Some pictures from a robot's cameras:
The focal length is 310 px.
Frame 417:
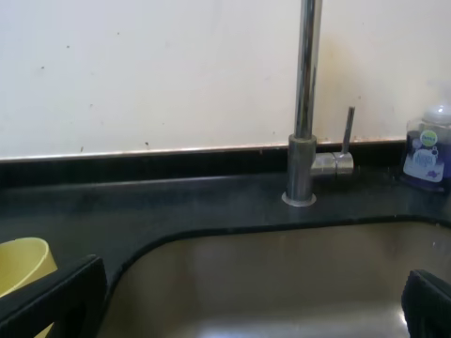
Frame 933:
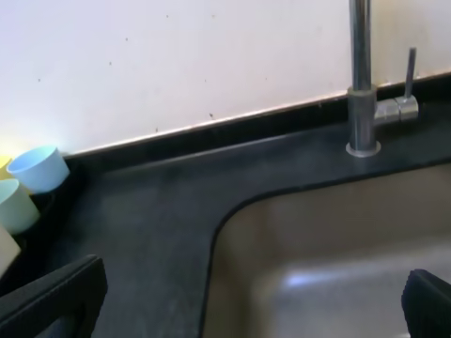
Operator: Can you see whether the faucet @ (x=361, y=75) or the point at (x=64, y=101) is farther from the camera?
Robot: the point at (x=64, y=101)
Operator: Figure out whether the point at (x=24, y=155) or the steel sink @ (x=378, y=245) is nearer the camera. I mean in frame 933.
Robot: the steel sink @ (x=378, y=245)
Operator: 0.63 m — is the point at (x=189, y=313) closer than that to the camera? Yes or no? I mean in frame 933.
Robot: yes
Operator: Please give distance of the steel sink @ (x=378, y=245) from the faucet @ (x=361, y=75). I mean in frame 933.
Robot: 0.241 m
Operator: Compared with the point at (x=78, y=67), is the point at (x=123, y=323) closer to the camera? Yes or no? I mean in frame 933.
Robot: yes
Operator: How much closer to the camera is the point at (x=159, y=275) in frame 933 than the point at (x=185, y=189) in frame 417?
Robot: 0.087 m
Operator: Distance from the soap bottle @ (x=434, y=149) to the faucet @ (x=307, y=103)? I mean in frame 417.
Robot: 0.199 m
